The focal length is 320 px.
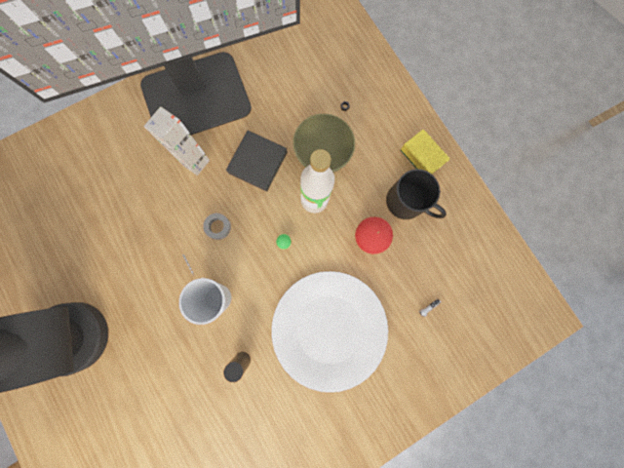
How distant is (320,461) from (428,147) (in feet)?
2.223

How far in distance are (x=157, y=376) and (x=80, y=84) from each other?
0.569m

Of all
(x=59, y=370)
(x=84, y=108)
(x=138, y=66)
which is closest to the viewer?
(x=59, y=370)

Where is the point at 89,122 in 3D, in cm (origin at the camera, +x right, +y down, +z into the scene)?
(-49.8, -24.9, 71.0)

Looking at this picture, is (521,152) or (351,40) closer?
(351,40)

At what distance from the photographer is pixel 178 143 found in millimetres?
569

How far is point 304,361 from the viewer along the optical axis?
63.9cm

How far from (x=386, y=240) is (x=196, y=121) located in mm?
489

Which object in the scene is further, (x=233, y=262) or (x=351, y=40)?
(x=351, y=40)

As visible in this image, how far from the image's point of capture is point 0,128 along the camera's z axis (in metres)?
1.647

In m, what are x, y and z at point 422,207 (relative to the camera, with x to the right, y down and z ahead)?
(0.244, -0.059, 0.700)

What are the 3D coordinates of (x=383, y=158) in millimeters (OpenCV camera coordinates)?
(162, -171, 718)

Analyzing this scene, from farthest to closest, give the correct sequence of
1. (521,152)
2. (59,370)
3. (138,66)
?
(521,152) > (138,66) > (59,370)

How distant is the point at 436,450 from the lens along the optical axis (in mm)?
1476

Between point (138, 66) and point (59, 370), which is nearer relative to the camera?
point (59, 370)

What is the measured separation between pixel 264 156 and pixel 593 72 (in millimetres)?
2170

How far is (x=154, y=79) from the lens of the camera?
0.720m

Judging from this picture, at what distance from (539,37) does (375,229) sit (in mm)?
2031

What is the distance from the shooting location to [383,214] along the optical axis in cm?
69.9

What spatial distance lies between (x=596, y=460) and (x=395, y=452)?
158.7 centimetres

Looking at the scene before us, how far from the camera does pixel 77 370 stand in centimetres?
60.0

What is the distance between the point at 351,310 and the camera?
2.169 feet

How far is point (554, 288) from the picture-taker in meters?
0.685
